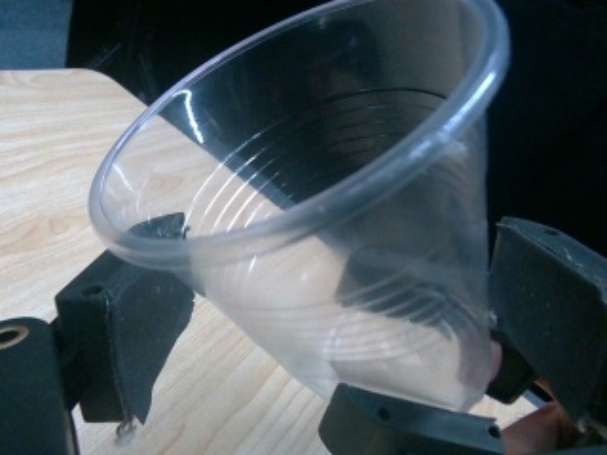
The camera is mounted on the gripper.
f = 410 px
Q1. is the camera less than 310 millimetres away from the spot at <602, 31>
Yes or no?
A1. no

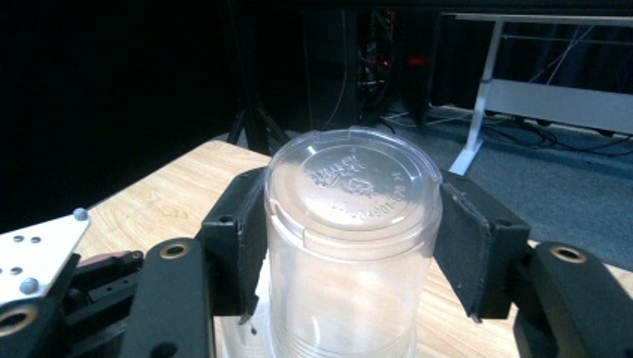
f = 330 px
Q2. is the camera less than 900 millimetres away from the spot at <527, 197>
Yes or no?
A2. no

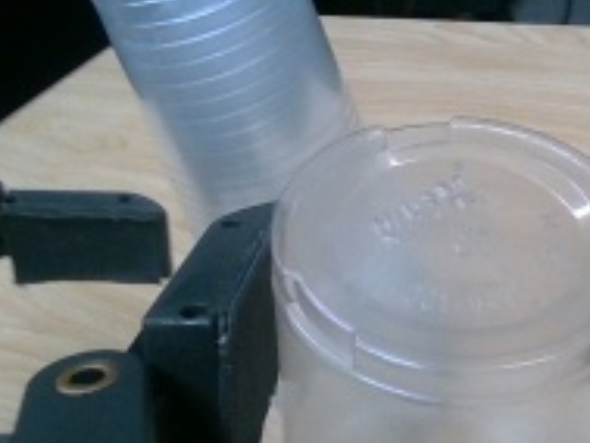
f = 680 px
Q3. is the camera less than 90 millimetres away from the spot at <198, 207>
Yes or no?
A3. no

